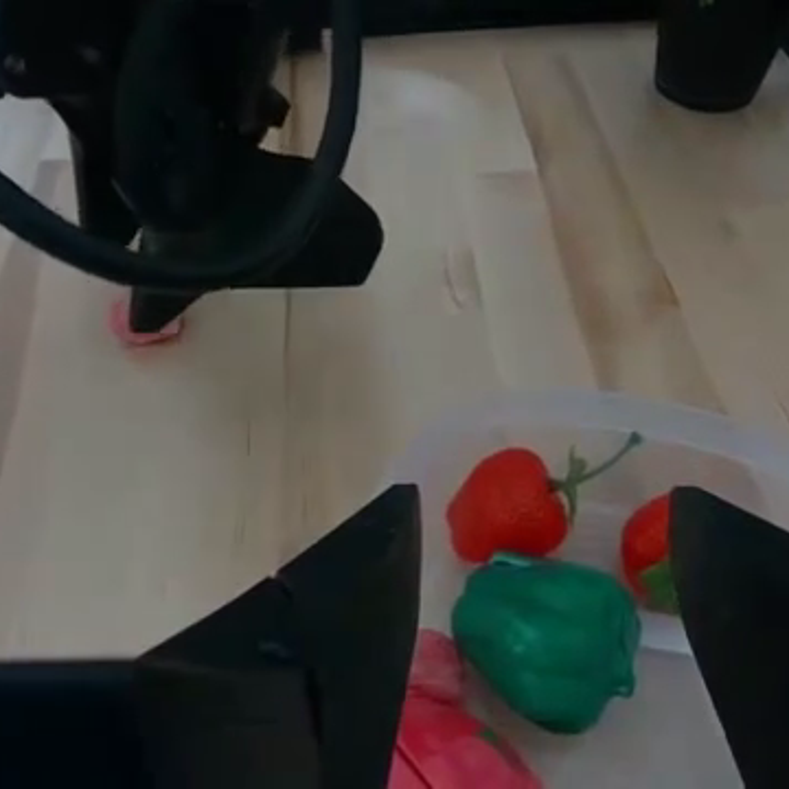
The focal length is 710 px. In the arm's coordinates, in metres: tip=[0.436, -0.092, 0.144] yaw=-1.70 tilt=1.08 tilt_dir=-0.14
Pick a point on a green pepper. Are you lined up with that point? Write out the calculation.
Green pepper: at (540, 636)
Going straight down, the gripper lands at: (512, 735)
Error right in the image ~ 0.008 m
Error up in the image ~ 0.023 m
Image right, in the arm's axes = (cos(yaw), sin(yaw)) = (cos(-1.70), sin(-1.70)) = (-0.129, -0.992)
Image up, in the arm's axes = (-sin(yaw), cos(yaw)) = (0.992, -0.129)
Move = error right * image right + error up * image up = 0.008 * (-0.129, -0.992) + 0.023 * (0.992, -0.129) = (0.022, -0.011) m
New position = tip + move = (0.436, -0.092) + (0.022, -0.011) = (0.458, -0.103) m
Distance to move = sqrt(0.022**2 + (-0.011)**2) = 0.025 m
Lined up (within 0.02 m)? 0.025 >= 0.02, so no
